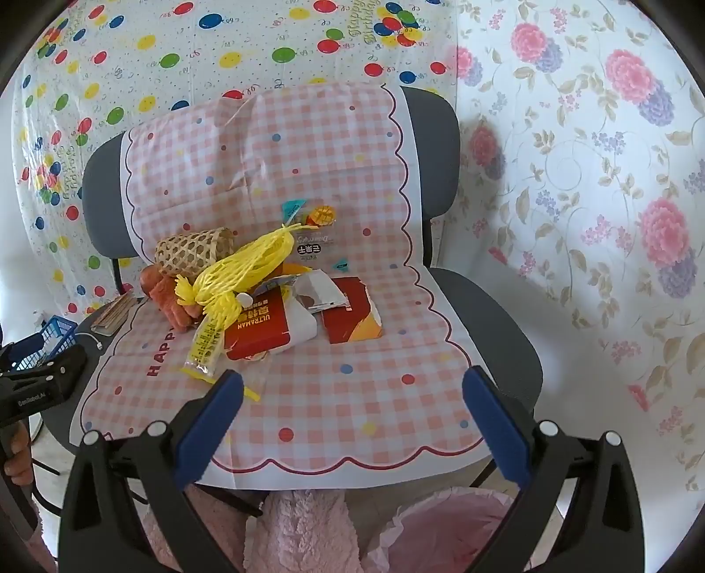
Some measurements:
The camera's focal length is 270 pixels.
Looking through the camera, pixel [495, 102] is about 464 millimetres away.
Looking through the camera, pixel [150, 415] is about 233 millimetres away.
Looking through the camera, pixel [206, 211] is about 405 millimetres away.
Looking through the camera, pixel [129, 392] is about 256 millimetres away.
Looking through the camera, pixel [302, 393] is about 281 millimetres away.
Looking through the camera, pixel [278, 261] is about 288 millimetres away.
